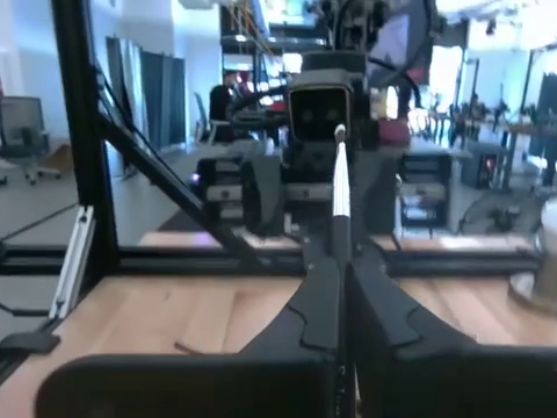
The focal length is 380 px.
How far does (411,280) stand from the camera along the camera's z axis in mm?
565

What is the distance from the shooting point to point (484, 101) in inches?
158.41

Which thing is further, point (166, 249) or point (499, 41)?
point (499, 41)

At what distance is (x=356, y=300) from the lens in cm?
8.3

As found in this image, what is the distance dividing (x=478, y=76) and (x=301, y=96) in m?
4.579

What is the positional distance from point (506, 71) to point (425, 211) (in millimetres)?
4628

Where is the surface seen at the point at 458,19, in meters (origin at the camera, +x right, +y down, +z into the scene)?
(1.996, -2.097, 4.012)

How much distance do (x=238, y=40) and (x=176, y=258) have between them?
398.6 centimetres

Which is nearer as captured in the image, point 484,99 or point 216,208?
point 216,208

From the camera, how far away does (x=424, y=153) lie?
0.254 m

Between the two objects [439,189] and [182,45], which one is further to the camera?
[182,45]

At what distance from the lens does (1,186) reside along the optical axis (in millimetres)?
4174

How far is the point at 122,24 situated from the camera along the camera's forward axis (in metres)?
4.136

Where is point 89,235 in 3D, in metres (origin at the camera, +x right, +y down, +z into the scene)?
(-0.257, 0.036, 0.533)

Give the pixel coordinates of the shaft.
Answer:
(340, 251)

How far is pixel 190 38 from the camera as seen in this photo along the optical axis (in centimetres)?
417.1

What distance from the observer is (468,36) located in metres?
3.979

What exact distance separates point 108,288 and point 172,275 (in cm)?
8.7
